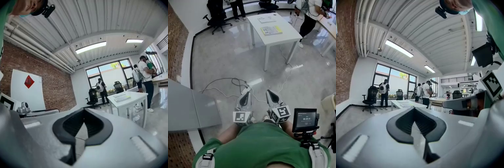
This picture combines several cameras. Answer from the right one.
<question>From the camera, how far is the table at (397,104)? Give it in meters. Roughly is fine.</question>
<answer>The camera is separated from the table at (397,104) by 0.9 m.</answer>
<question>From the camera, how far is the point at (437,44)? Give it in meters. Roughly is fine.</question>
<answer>The camera is separated from the point at (437,44) by 1.6 m.</answer>
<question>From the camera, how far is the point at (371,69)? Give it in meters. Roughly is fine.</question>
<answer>The camera is separated from the point at (371,69) by 1.8 m.</answer>
